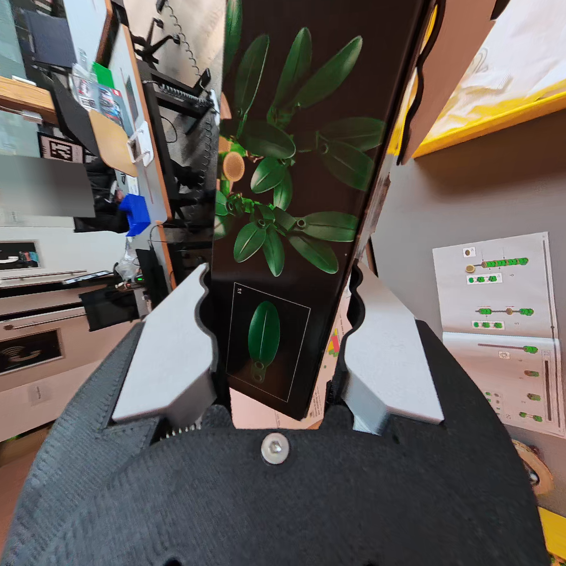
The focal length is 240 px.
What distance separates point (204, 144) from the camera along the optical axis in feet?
7.336

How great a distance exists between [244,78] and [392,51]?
0.045 meters

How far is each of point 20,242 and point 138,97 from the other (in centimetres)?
298.6

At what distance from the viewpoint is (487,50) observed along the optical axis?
15.05 inches

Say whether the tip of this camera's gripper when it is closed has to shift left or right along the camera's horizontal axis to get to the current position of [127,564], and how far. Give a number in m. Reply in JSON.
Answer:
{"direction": "left", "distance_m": 0.024}

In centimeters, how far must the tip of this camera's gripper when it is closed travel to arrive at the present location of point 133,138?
188.9

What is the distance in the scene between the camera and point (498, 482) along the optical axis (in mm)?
48

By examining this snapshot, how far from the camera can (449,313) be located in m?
0.536

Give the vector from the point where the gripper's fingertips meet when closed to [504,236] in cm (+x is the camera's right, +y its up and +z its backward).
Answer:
(42.8, 7.6, -30.5)

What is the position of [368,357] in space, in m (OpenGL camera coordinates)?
(0.027, -0.023, -0.074)

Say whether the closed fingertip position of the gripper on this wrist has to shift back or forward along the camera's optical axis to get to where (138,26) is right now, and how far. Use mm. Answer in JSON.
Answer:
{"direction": "forward", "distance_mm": 2509}

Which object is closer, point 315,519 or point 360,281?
point 315,519

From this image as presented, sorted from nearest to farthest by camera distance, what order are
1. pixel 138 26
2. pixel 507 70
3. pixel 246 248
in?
pixel 246 248 < pixel 507 70 < pixel 138 26

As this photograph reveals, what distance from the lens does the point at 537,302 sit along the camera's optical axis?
441 mm

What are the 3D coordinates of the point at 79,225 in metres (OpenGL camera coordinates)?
(-1.763, 0.493, -2.054)

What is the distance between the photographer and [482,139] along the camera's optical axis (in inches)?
17.98

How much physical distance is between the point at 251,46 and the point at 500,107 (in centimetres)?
51.8

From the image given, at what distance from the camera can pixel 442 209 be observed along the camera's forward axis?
517 millimetres

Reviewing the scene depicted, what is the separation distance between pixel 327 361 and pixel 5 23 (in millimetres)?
5340

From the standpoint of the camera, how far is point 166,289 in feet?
4.812

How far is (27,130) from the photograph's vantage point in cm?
286.2

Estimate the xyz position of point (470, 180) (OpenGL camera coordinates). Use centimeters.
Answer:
(37.8, 20.7, -47.8)

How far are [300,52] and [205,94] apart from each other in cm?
264.1

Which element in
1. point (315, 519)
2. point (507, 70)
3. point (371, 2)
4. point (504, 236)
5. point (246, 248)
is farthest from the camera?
point (504, 236)

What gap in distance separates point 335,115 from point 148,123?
187.4 centimetres

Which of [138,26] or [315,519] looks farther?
[138,26]

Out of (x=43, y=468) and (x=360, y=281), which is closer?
(x=43, y=468)
